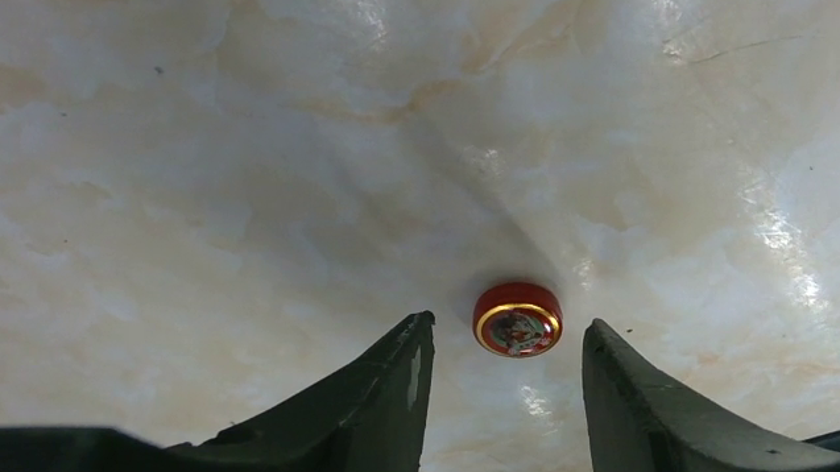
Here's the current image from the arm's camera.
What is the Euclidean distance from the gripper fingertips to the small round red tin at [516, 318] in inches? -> about 0.5 inches
